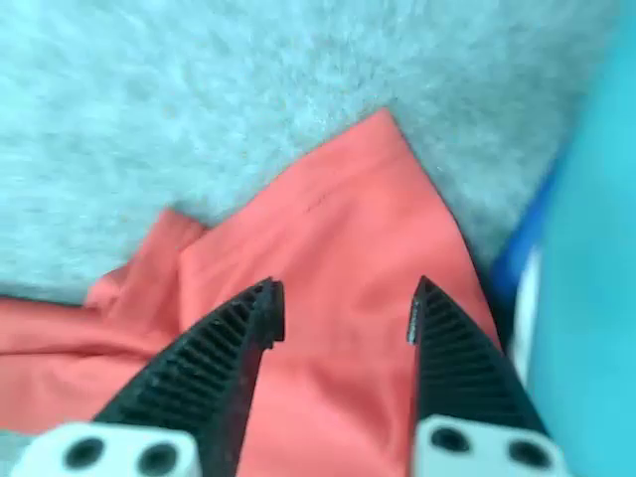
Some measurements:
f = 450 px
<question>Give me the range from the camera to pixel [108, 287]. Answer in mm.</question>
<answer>202 mm.</answer>
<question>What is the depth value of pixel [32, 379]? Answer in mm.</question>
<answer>229 mm.</answer>
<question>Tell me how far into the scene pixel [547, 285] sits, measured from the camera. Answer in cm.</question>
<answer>15.1 cm.</answer>
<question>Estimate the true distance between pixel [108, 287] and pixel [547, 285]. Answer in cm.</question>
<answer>17.7 cm.</answer>
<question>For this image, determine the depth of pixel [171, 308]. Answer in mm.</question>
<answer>202 mm.</answer>
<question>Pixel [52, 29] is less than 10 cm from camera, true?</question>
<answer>Nope.</answer>
